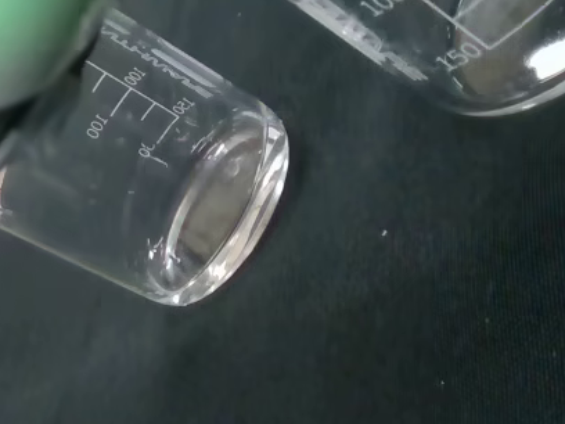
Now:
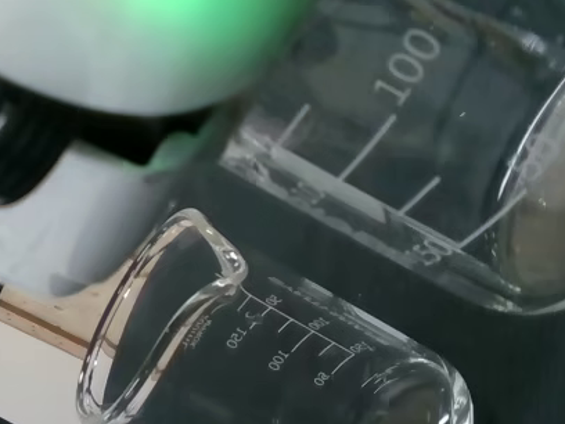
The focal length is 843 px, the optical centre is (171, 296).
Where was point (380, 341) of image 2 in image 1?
[199, 93]
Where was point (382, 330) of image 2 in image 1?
[197, 72]
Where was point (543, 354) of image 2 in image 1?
[354, 81]
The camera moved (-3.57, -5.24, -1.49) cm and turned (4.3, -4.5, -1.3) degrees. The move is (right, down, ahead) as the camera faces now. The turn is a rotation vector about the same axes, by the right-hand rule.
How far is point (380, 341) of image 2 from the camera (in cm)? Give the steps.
In image 1: (199, 93)
Lens distortion: small
With the camera's turn undone = (199, 93) rotated by (-4.3, 4.5, 1.3) degrees = (269, 159)
Disparity in y = 159 - 341 = -182 px
Pixels from centre = 159 - 296 = -137 px
Depth = (focal length · move down - pixels from centre · move ahead) / disparity = (843 · (-5.24) - (-137) · (-1.49)) / (-182) = (-4417.32 - 204.13) / (-182) = -4621.45 / (-182) = 25.4 cm
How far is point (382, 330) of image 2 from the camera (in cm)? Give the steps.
In image 1: (197, 72)
Lens distortion: small
With the camera's turn undone = (197, 72) rotated by (-4.3, 4.5, 1.3) degrees = (267, 139)
Disparity in y = 139 - 330 = -191 px
Pixels from centre = 139 - 296 = -157 px
Depth = (focal length · move down - pixels from centre · move ahead) / disparity = (843 · (-5.24) - (-157) · (-1.49)) / (-191) = (-4417.32 - 233.93) / (-191) = -4651.25 / (-191) = 24.4 cm
